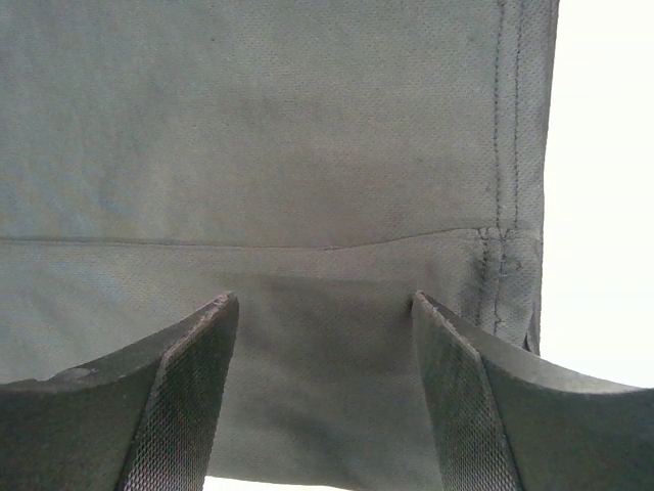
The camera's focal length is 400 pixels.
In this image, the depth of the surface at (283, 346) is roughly 17.0 centimetres.
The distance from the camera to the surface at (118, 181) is 16.8 centimetres.
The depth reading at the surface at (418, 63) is 14.7 centimetres.
